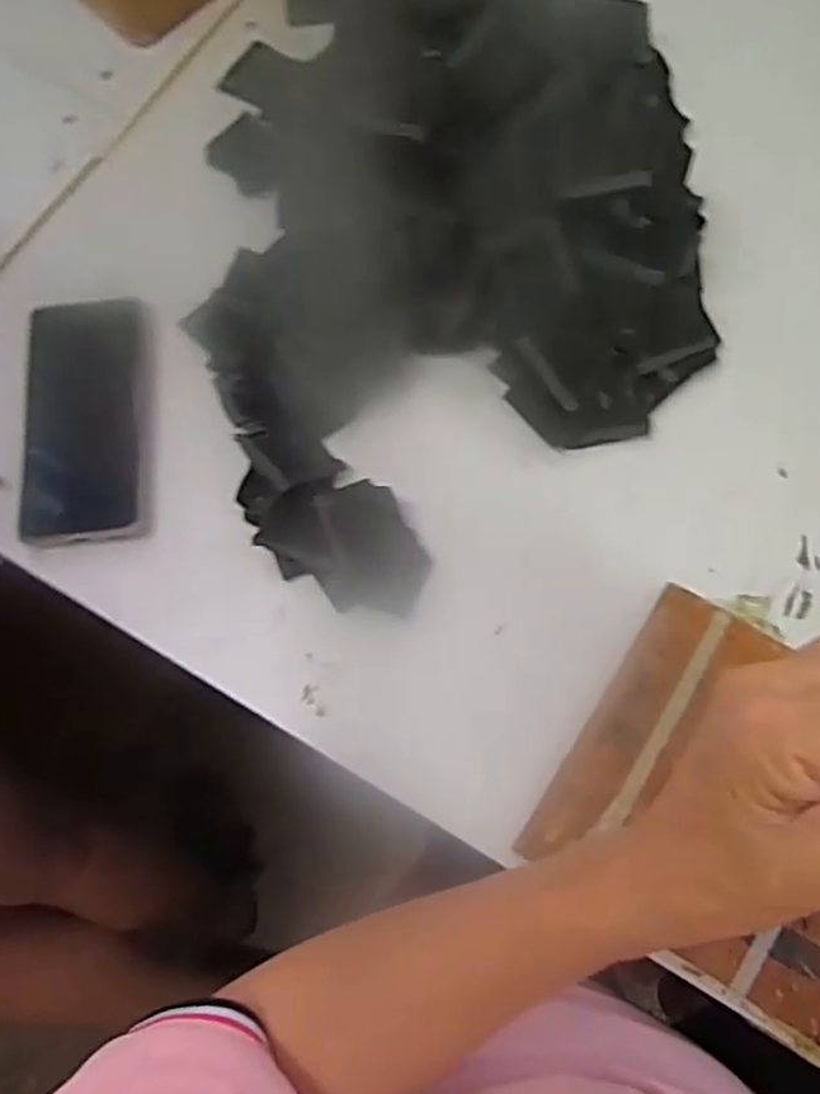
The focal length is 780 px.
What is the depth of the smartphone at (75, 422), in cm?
49.2
